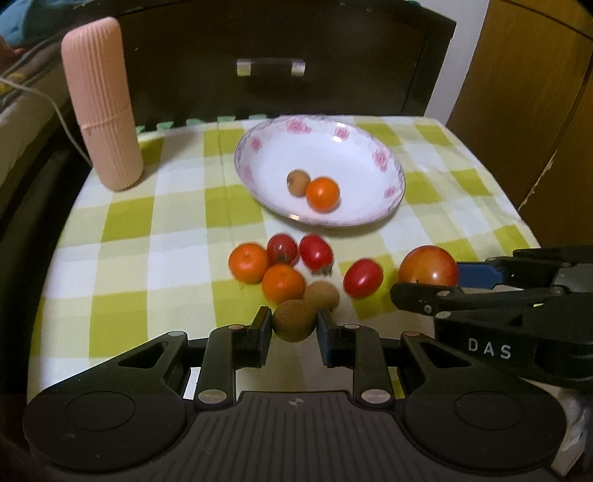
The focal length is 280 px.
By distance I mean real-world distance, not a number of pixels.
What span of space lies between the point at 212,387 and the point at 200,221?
8.30 inches

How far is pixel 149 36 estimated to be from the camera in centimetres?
23.5

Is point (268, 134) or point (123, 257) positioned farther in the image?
point (268, 134)

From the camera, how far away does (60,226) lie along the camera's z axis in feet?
0.737

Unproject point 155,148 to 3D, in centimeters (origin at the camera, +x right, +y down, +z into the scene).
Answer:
(-18.1, -13.4, 31.1)

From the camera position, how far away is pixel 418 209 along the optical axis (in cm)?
29.6

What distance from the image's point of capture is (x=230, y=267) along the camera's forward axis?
0.212 meters

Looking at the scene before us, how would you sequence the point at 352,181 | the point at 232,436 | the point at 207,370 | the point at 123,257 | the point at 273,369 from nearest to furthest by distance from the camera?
the point at 232,436 < the point at 207,370 < the point at 273,369 < the point at 123,257 < the point at 352,181

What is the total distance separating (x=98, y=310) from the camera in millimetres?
186

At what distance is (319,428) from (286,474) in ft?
0.047

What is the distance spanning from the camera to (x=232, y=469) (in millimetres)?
38

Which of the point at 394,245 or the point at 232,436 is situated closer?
the point at 232,436

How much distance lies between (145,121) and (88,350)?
0.323 metres

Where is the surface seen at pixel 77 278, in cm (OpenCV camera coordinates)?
(-20.1, 2.5, 19.7)

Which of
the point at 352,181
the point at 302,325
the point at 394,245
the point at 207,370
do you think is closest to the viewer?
the point at 207,370

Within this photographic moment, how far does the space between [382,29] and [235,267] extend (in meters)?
0.368

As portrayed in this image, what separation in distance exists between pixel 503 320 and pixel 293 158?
0.273 m

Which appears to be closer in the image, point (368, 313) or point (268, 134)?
point (368, 313)

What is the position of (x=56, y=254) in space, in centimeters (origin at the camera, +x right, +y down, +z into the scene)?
(-24.2, 0.4, 20.4)

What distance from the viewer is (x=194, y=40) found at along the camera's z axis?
258mm

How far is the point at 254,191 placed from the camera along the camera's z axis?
0.241 m

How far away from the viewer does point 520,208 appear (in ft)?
1.981

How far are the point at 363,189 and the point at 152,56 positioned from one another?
32.2 centimetres
